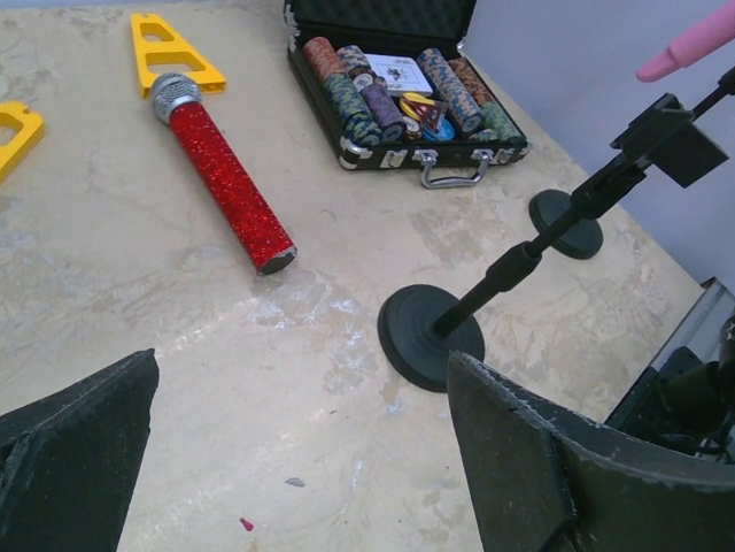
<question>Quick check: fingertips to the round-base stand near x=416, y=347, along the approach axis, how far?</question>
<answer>0.172 m</answer>
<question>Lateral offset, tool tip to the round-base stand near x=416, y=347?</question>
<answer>0.089 m to the right</answer>
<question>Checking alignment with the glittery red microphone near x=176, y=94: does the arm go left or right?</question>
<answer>left</answer>
